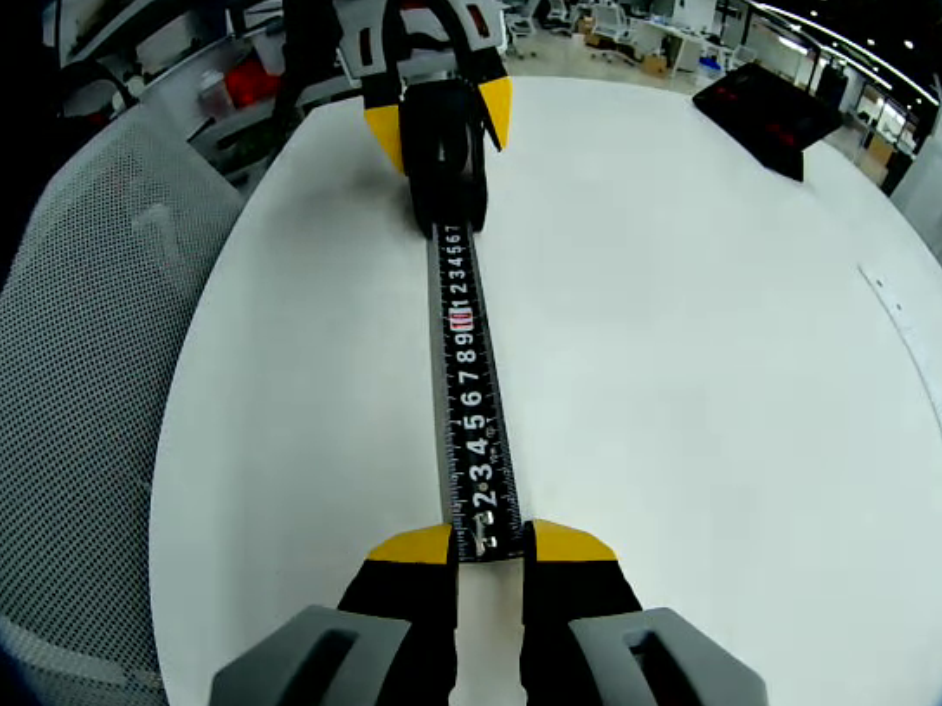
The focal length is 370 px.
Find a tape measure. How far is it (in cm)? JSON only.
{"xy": [485, 518], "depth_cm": 11.7}
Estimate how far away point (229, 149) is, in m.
1.150
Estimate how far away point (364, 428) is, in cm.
15.0
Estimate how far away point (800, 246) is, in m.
0.219
